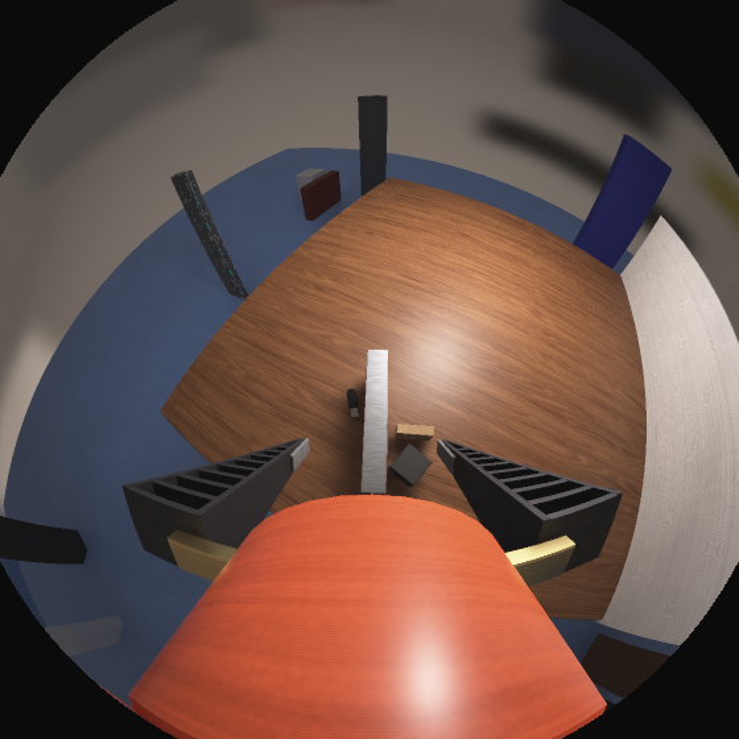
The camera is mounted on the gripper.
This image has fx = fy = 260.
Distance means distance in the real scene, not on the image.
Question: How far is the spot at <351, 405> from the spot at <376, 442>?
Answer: 4.4 inches

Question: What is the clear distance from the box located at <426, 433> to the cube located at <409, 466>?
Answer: 0.6 inches

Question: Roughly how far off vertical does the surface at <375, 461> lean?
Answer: 90 degrees

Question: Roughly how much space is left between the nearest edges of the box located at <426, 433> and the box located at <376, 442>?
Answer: 0.6 inches

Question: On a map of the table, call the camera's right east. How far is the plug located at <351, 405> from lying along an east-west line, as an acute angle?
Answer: 81 degrees

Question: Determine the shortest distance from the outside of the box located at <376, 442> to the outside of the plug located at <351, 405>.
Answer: 0.5 inches

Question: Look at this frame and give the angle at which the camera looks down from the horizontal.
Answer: 62 degrees

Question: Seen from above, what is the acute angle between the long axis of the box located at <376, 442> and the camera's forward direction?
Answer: 4 degrees

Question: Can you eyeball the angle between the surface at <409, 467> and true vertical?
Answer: 90 degrees

